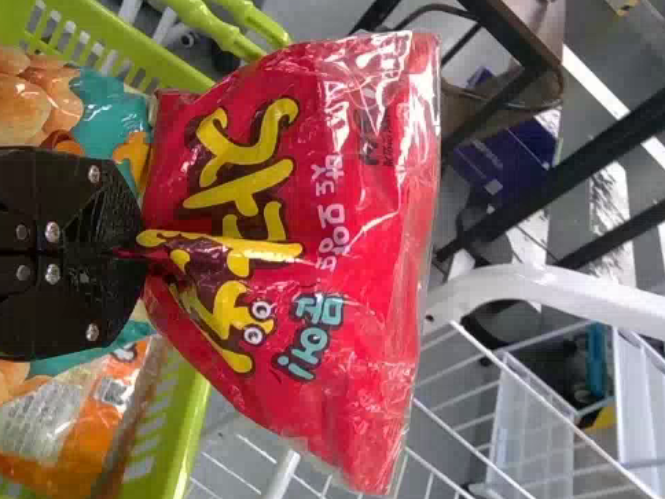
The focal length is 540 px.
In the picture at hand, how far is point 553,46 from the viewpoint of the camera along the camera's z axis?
1.047m

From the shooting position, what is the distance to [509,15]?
0.992m

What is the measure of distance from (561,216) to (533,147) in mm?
668

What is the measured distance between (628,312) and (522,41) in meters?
0.898

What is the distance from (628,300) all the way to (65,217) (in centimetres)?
24.0

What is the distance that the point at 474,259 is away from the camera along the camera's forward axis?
230.3 cm

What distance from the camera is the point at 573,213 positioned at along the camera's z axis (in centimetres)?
317.2

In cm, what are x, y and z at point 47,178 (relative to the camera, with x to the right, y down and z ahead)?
(-7.0, -1.8, 13.2)

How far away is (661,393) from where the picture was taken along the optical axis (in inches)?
63.73

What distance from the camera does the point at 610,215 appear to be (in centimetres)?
348.6

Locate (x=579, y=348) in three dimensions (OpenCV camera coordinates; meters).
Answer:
(1.089, 0.439, 2.392)

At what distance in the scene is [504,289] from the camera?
10.68 inches

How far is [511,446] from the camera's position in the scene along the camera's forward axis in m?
1.752

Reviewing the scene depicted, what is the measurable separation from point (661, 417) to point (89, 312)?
180.0 centimetres

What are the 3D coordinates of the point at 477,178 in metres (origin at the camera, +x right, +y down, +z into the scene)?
(0.675, -0.334, 2.532)

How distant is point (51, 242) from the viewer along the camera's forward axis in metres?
0.136

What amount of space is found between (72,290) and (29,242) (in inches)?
0.73
